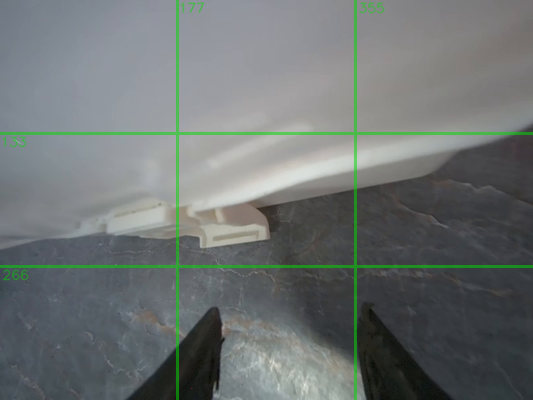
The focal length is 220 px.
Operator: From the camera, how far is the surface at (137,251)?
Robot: In camera coordinates, the surface at (137,251) has a depth of 0.192m.
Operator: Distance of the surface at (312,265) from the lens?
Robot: The distance between the lens and the surface at (312,265) is 0.126m.
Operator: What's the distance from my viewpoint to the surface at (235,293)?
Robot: From the viewpoint of this photo, the surface at (235,293) is 0.146m away.
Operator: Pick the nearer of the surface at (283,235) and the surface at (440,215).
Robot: Between the surface at (283,235) and the surface at (440,215), the lens is nearest to the surface at (440,215).
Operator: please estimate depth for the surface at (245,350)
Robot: The range from the camera to the surface at (245,350) is 0.137m.
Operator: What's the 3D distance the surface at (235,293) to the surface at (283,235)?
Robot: The straight-line distance between the surface at (235,293) and the surface at (283,235) is 0.047m.
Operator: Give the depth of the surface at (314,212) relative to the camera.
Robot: Along the camera's viewing axis, the surface at (314,212) is 0.130m out.
